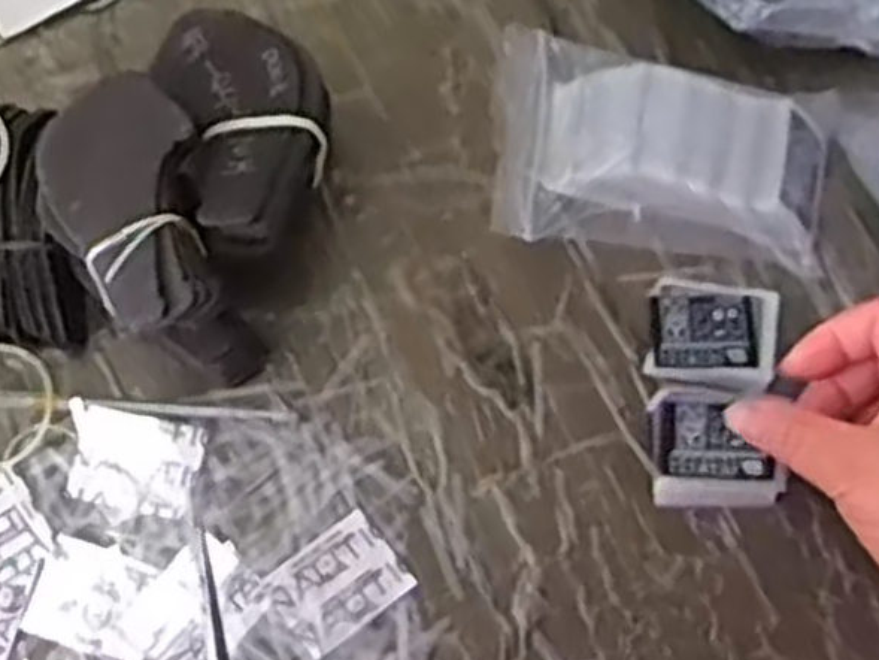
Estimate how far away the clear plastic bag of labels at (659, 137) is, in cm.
47.1
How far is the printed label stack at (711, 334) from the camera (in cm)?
45.7
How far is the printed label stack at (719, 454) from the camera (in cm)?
44.5
